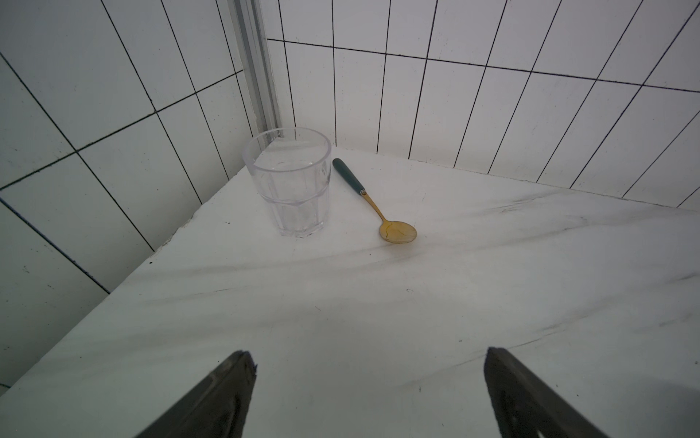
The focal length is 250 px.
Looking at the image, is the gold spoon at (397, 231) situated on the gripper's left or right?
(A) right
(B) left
A
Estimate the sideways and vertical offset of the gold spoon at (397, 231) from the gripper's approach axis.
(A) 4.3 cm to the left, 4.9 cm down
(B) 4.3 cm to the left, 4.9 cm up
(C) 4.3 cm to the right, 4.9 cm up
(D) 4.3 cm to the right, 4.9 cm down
D
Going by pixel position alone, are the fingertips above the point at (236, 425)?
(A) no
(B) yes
B
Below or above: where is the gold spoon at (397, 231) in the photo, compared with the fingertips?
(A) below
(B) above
B
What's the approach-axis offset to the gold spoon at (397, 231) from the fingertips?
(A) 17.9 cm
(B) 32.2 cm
A
